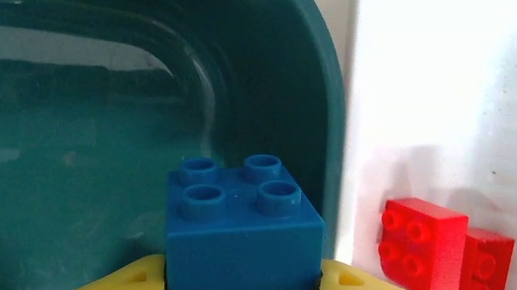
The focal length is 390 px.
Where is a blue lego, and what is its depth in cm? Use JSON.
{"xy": [241, 265], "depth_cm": 7.7}
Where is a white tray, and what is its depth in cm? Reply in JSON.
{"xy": [465, 48], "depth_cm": 20.2}
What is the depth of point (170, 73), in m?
0.14
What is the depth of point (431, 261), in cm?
17.0
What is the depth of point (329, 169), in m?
0.11
